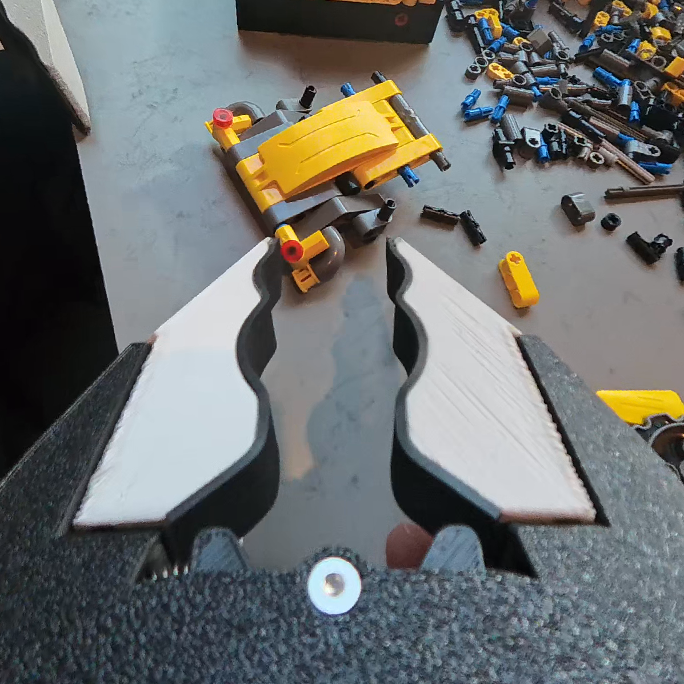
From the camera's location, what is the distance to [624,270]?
0.20 m

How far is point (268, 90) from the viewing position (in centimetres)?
21.1

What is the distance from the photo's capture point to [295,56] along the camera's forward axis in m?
0.22

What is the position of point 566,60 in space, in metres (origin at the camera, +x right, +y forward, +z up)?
(0.123, 0.239, 0.157)

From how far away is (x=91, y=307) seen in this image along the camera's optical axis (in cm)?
35.4

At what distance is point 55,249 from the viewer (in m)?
0.34

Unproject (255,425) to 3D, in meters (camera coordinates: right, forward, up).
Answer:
(-0.014, 0.077, -0.013)

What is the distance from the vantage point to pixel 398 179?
204 millimetres

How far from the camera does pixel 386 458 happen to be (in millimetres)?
164

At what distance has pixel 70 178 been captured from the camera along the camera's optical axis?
346mm

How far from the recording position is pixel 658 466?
0.243 feet
